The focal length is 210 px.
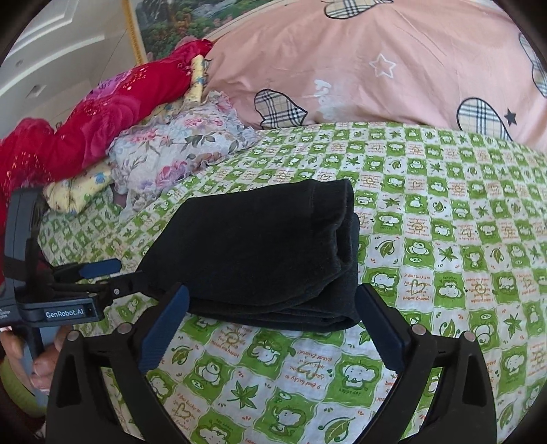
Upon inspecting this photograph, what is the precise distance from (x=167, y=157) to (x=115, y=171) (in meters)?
0.159

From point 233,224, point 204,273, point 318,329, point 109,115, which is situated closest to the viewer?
point 318,329

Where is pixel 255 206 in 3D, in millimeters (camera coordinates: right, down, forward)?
(-16, -18, 210)

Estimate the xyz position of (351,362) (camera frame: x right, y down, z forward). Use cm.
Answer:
(6.6, 11.4, 13.7)

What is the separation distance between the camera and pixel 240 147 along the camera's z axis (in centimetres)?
55.7

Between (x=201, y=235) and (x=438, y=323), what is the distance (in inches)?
10.10

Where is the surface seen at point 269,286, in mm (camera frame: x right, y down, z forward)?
(-2, 47, 157)

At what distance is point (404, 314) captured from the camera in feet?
0.503

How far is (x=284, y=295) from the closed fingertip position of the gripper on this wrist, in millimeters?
24

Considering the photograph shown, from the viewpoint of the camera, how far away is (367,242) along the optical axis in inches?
9.13

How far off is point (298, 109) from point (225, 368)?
0.560m

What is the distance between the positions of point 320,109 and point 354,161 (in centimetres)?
20.3

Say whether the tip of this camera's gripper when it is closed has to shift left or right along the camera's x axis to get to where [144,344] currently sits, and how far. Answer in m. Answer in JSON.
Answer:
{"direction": "left", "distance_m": 0.049}

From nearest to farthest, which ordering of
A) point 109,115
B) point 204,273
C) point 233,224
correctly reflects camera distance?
point 204,273 < point 233,224 < point 109,115

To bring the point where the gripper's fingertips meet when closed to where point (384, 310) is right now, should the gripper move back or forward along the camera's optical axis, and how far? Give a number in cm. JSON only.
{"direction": "back", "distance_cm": 4.9}

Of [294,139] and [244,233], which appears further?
[294,139]

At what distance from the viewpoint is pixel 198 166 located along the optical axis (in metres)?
0.532

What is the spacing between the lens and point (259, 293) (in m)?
0.158

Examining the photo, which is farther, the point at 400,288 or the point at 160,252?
the point at 160,252

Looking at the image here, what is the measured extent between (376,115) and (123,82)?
0.721 m

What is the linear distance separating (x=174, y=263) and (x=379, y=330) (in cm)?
19.7

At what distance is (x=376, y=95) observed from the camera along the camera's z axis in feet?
1.209

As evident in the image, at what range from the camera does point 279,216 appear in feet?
0.622

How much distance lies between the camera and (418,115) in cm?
34.0

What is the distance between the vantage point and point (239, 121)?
2.109 feet

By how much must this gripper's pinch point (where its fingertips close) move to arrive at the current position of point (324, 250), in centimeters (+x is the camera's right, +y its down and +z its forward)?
(3.4, -1.9, 0.5)

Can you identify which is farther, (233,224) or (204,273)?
(233,224)
